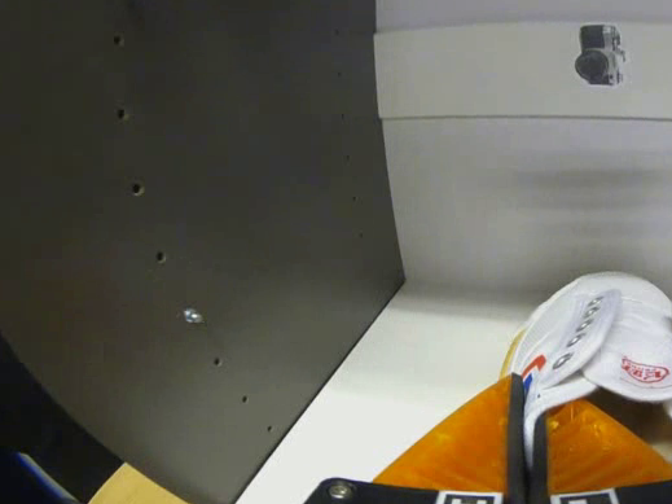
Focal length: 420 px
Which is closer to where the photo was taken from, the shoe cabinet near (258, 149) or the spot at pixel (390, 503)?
spot at pixel (390, 503)
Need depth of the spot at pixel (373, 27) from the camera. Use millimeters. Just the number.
276
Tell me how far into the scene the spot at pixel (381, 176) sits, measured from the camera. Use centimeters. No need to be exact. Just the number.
32
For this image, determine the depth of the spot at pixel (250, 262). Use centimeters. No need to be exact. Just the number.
21
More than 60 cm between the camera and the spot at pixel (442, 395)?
no
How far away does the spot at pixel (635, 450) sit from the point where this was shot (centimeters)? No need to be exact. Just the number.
8
